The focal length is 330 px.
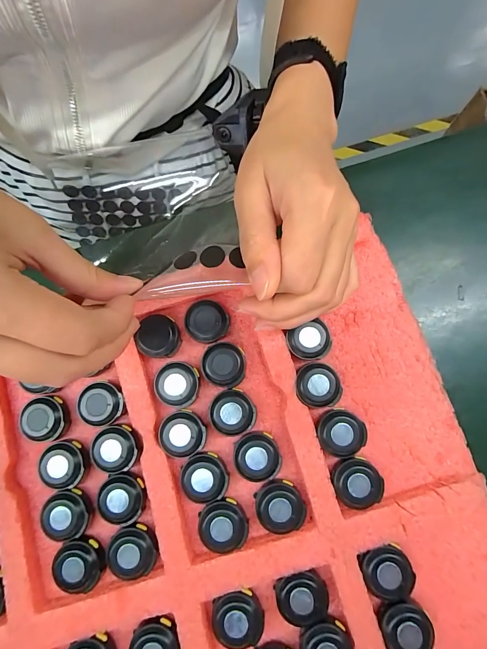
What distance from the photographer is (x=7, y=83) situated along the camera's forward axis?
0.226 m

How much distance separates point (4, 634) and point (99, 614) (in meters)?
0.058

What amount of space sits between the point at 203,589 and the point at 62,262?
0.204 metres

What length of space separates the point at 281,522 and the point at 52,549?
0.153m

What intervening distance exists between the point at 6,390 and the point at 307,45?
0.309m

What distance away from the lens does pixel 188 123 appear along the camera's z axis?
12.71 inches

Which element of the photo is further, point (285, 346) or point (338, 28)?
point (338, 28)

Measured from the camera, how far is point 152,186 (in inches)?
12.65

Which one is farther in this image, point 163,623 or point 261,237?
point 163,623

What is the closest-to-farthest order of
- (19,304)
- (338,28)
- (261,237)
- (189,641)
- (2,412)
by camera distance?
1. (19,304)
2. (261,237)
3. (189,641)
4. (2,412)
5. (338,28)

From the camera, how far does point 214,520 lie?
205mm

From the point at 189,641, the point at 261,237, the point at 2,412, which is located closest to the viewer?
the point at 261,237

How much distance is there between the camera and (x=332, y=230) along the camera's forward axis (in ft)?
0.532

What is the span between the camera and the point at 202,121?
0.324m

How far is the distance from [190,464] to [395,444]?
0.136 m

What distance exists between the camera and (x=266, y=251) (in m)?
0.159

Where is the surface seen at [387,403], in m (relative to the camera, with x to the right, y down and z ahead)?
(0.097, 0.053, 0.221)

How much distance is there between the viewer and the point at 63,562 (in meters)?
0.203

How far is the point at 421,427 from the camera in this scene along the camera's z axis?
21.9 centimetres

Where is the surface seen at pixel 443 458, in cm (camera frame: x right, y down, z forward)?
(13.1, 8.8, 21.5)

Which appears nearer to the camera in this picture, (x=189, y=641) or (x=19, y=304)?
(x=19, y=304)

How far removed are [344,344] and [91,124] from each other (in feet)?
0.832

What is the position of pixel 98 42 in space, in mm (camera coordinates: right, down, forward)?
(-85, -166, 194)
